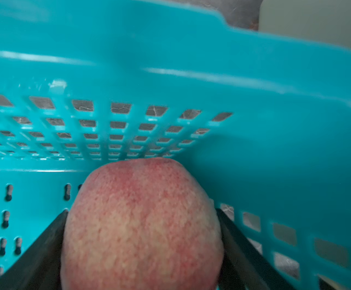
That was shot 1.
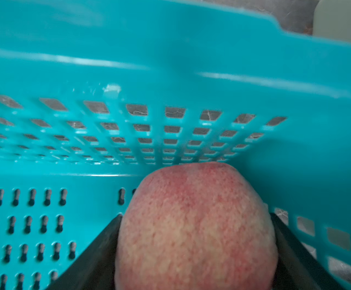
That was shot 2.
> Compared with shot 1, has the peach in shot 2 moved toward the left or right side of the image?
right
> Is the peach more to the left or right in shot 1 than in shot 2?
left
